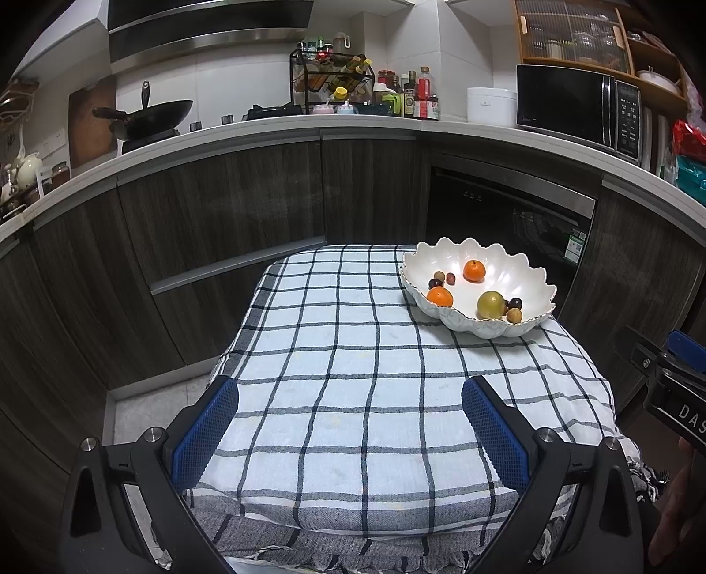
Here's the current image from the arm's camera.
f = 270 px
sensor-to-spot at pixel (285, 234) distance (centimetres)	79
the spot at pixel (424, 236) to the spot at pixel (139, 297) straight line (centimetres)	103
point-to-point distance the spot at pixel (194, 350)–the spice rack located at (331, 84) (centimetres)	124
